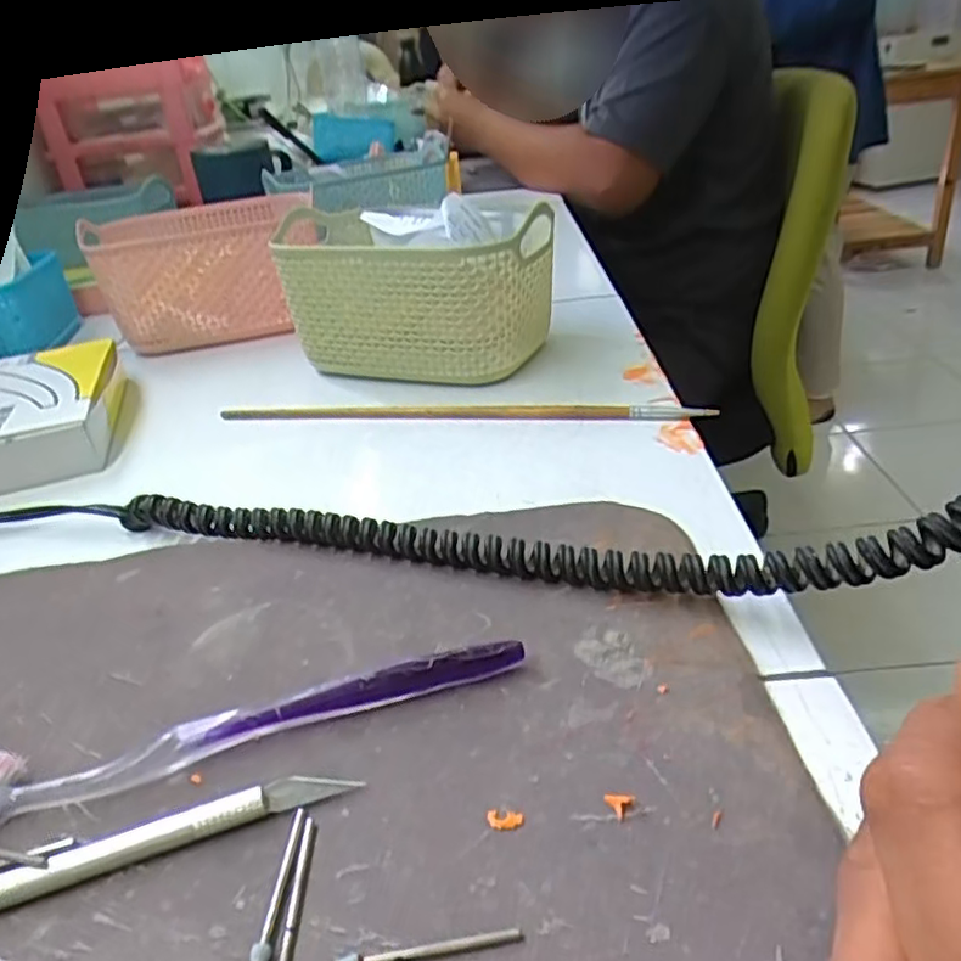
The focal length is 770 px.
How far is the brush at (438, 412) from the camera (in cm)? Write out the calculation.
Opposite edges: (220, 412), (718, 412)
Real size parallel to the image plane: about 27.3 cm
Size in pixels = 718 - 220 = 498 px
Distance = focal length * real size / size in pixels = 770 * 27.3 / 498 = 42.2 cm
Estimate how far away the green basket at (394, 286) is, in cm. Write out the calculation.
Opposite edges: (283, 295), (553, 286)
Real size parallel to the image plane: about 17.5 cm
Size in pixels = sqrt((553 - 283)^2 + (295 - 286)^2) = 270 px
Distance = focal length * real size / size in pixels = 770 * 17.5 / 270 = 49.9 cm
